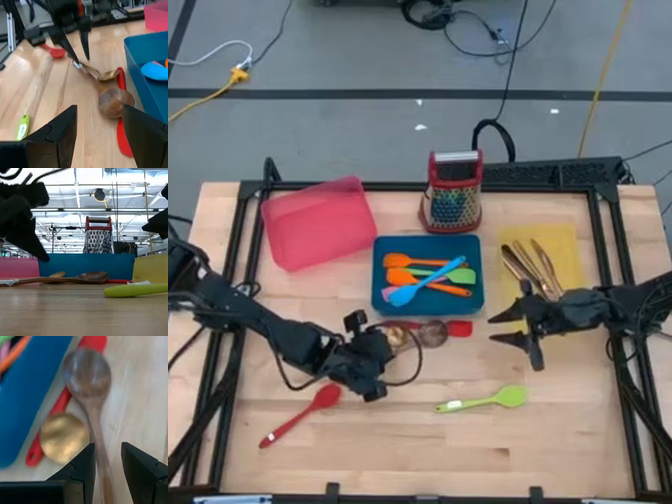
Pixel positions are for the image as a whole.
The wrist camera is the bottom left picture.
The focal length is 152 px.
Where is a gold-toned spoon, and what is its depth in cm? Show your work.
Position in the image: (64, 437)
Endpoints: (44, 454), (79, 419)
Apparent span = √((79 - 44)² + (454 - 419)²) = 49 px
Actual span ≈ 4.8 cm
Distance from the camera = focal length · actual span / apparent span = 152 · 4.8 / 49 = 14.9 cm
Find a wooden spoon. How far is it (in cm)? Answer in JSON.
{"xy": [87, 378], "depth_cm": 16.8}
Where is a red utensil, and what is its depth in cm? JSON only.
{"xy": [33, 458], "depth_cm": 15.3}
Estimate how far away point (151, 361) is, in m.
0.195
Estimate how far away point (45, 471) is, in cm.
15.3
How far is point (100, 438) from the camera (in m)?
0.161
